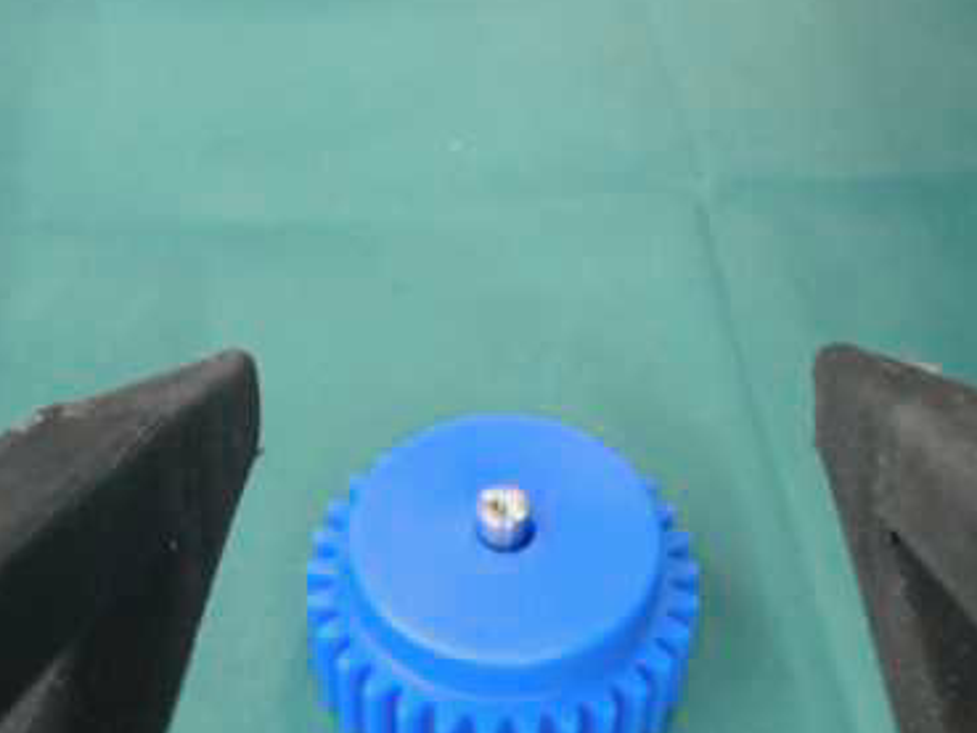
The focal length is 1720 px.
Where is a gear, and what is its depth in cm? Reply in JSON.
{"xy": [499, 580], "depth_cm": 37.5}
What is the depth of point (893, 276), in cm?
50.0
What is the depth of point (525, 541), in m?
0.38
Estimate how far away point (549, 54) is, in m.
0.56
